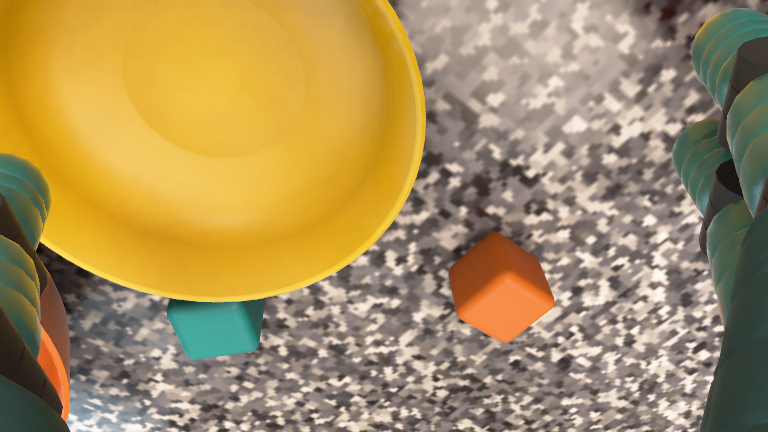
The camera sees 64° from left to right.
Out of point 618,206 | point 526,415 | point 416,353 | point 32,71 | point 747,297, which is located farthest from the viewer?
point 526,415

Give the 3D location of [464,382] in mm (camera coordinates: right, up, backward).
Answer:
(38, -78, -288)

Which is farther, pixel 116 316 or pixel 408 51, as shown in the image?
pixel 116 316

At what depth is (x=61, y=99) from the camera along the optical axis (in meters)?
0.179

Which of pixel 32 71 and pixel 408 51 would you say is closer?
pixel 408 51

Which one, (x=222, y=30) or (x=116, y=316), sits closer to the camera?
(x=222, y=30)

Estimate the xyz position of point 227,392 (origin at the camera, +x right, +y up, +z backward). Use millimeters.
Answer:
(-72, -81, -282)

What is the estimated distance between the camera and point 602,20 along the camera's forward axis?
18.8 cm

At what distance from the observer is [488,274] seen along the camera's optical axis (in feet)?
0.718

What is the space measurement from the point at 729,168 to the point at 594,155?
0.348 ft

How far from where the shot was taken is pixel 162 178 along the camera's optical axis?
0.200m

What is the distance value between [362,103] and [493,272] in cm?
7.7

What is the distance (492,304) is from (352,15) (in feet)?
0.365

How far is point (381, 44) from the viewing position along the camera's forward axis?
6.45 inches

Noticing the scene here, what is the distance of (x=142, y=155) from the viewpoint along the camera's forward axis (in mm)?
195

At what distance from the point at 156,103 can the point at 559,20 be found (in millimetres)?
126

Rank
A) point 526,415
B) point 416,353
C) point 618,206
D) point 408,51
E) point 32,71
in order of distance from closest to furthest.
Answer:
point 408,51 → point 32,71 → point 618,206 → point 416,353 → point 526,415

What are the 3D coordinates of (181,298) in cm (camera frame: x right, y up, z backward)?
(-6.3, -2.6, -19.1)

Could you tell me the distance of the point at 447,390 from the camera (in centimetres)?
29.1

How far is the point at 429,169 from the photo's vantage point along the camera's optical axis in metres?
0.217

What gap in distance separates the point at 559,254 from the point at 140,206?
15.7 cm

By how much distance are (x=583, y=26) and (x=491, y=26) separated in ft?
0.094

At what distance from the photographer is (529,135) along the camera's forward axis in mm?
211
